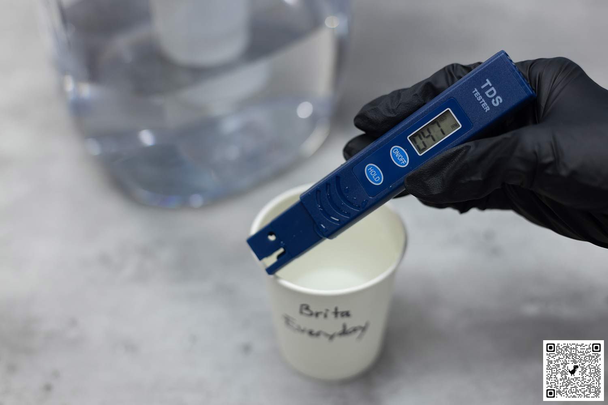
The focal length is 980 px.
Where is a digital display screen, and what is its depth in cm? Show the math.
Location: (434, 132)
Endpoints: (413, 146), (454, 116)
Size in the image = √((454 − 413)² + (146 − 116)²) = 51 px
Real size ≈ 2.1 cm
Depth = focal length × real size / size in the image = 980 × 2.1 / 51 = 40.4 cm
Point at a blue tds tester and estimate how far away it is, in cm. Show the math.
Location: (392, 160)
Endpoints: (259, 257), (517, 70)
Size in the image = √((517 − 259)² + (257 − 70)²) = 319 px
Real size ≈ 13.5 cm
Depth = focal length × real size / size in the image = 980 × 13.5 / 319 = 41.5 cm
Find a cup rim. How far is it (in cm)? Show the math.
Location: (315, 290)
Endpoints: (251, 223), (390, 274)
Size in the image = √((390 − 251)² + (274 − 223)²) = 148 px
Real size ≈ 6.8 cm
Depth = focal length × real size / size in the image = 980 × 6.8 / 148 = 45.0 cm
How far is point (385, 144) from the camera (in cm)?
41.5
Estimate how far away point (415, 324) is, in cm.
54.5
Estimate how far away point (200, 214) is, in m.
0.615
